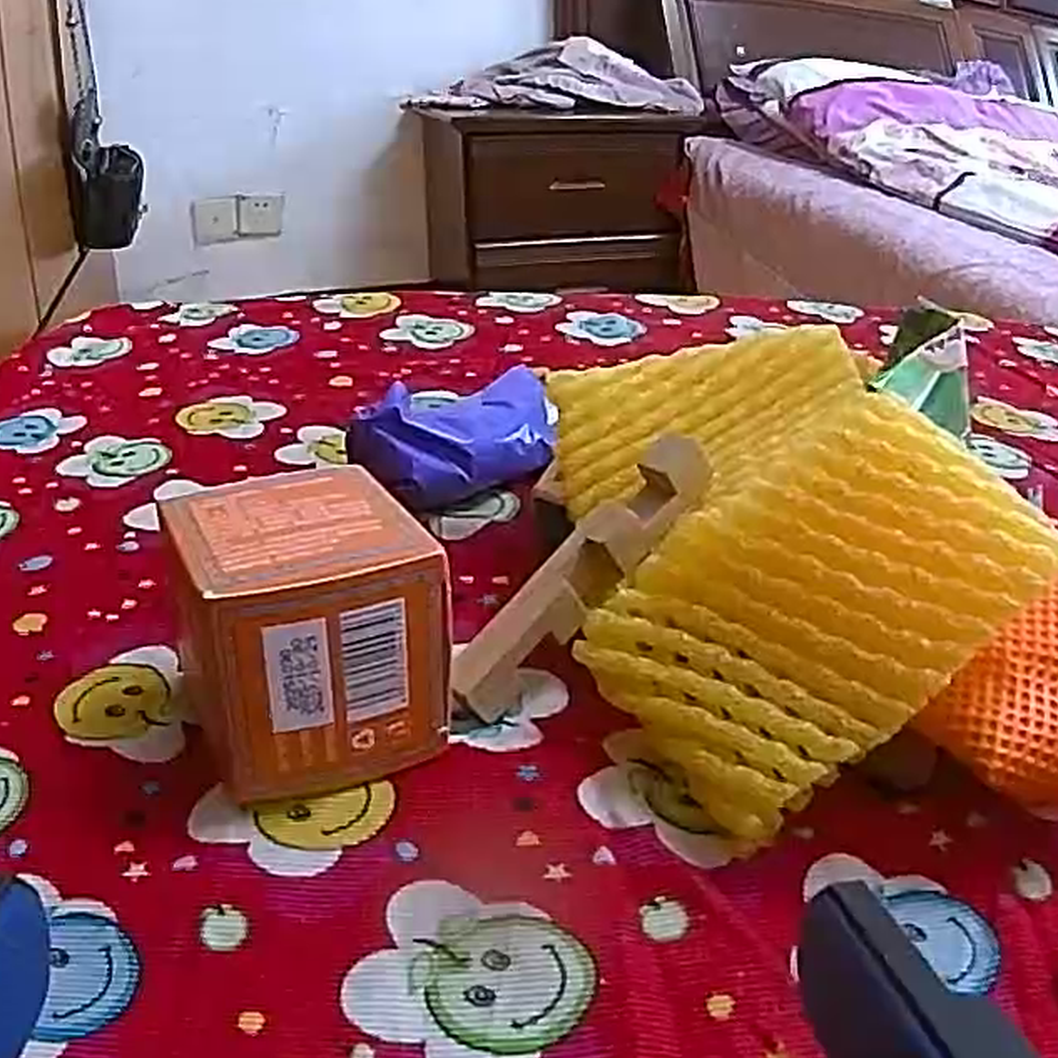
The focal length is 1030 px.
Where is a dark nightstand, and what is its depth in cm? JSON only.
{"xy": [537, 198], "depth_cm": 165.3}
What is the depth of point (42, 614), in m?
0.25
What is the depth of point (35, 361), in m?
0.41
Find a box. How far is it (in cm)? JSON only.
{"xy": [305, 582], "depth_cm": 16.9}
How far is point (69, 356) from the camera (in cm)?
42.0
